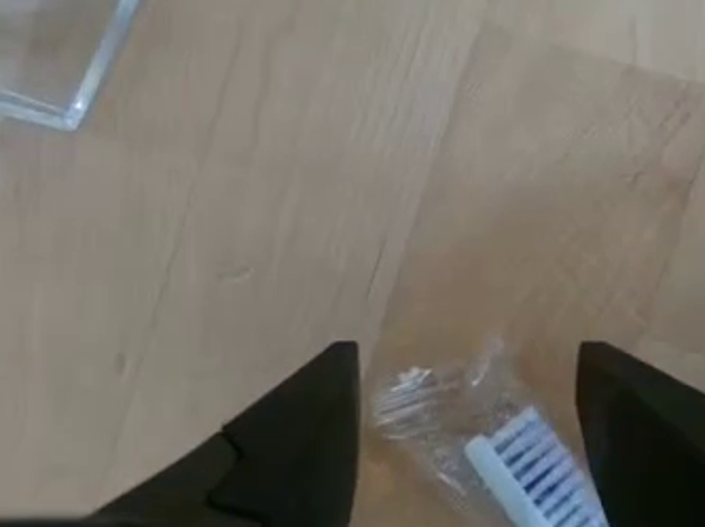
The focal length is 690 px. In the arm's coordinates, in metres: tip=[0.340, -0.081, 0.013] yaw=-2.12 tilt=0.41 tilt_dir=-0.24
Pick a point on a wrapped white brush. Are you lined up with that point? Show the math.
Wrapped white brush: at (538, 483)
Spot straight below the gripper: (482, 355)
Error right in the picture ≈ 0.010 m
Error up in the picture ≈ -0.022 m
Picture right, in the arm's axes = (cos(yaw), sin(yaw)) = (cos(-2.12), sin(-2.12)) = (-0.522, -0.853)
Picture up, in the arm's axes = (-sin(yaw), cos(yaw)) = (0.853, -0.522)
Move = error right × picture right + error up × picture up = 0.010 × (-0.522, -0.853) + (-0.022) × (0.853, -0.522) = (-0.024, 0.003) m
New position = tip + move = (0.340, -0.081) + (-0.024, 0.003) = (0.316, -0.078) m
Distance to move = √((-0.024)² + 0.003²) = 0.024 m
Lined up (within 0.02 m)? 0.024 ≥ 0.02, so no
